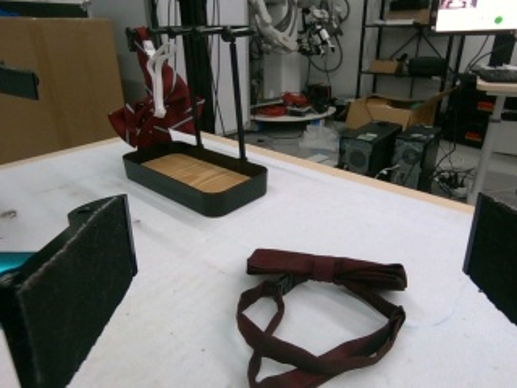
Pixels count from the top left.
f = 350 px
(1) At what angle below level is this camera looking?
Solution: About 25 degrees.
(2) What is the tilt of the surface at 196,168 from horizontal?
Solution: About 3 degrees.
